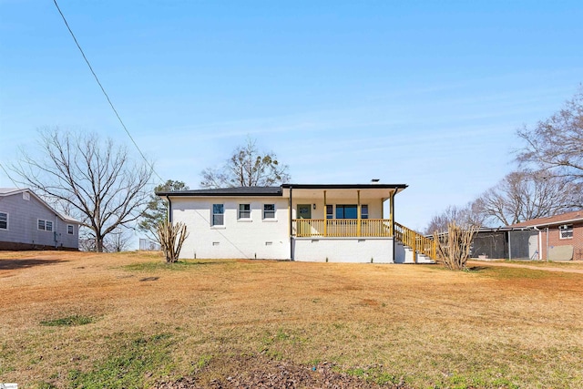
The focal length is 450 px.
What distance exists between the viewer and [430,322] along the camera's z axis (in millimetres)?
7484

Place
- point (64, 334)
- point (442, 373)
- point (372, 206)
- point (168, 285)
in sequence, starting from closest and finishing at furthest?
point (442, 373) < point (64, 334) < point (168, 285) < point (372, 206)

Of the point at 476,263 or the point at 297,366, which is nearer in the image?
the point at 297,366

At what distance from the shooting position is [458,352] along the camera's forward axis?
5902mm

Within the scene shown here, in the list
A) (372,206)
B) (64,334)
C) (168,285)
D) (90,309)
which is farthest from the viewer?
(372,206)

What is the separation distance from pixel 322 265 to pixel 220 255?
6.69 m

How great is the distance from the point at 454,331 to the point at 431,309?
5.79 ft

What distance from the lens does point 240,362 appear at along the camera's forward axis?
5473 mm

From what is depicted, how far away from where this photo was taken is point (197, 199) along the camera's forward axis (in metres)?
22.9

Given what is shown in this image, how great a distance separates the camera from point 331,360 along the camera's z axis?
556 cm

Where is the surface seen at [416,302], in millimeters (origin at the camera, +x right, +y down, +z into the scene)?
(2630, 2276, 9367)

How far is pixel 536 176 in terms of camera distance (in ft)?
103

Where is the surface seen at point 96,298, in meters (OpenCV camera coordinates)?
(-4.18, 2.22, 9.55)

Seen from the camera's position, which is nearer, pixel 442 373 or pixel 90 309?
pixel 442 373

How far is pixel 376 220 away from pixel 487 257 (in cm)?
1637

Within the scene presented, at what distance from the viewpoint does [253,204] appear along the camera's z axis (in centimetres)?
2330

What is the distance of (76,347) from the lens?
5.93 meters

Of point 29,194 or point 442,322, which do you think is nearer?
point 442,322

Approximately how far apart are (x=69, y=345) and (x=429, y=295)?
7.64m

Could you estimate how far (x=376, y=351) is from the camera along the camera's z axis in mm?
5902

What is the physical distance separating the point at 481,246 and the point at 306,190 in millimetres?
19588

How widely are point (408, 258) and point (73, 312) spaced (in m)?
17.2

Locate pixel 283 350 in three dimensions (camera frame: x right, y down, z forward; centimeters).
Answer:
(-10, 207, 592)
